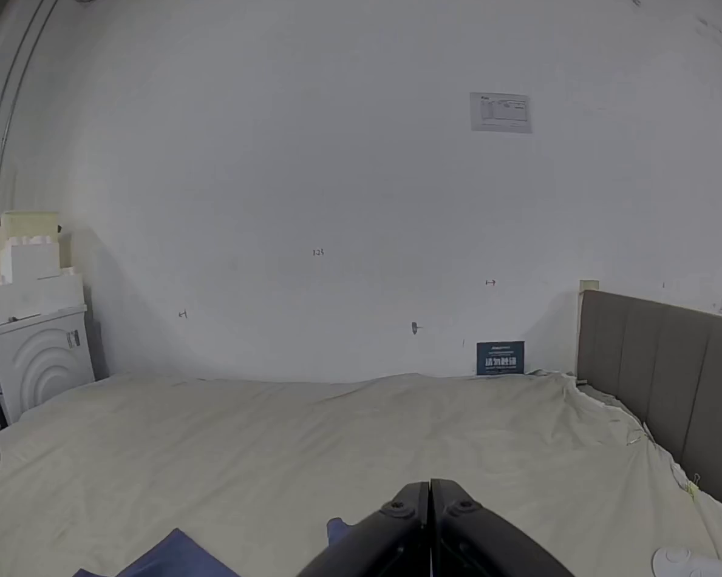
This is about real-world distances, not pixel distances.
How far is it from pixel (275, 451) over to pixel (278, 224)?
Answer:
Roughly 0.834 m.
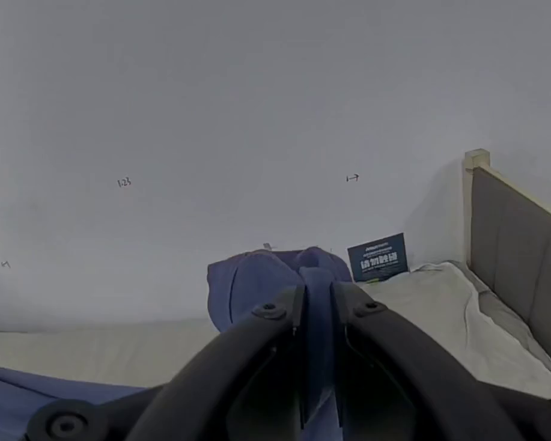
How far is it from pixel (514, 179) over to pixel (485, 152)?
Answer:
Roughly 0.253 m.
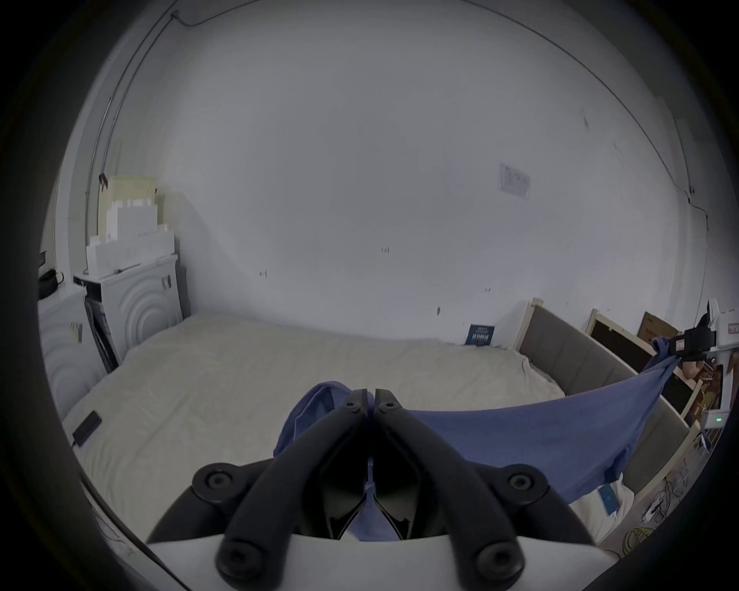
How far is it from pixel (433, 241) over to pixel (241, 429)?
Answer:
Roughly 1.109 m.
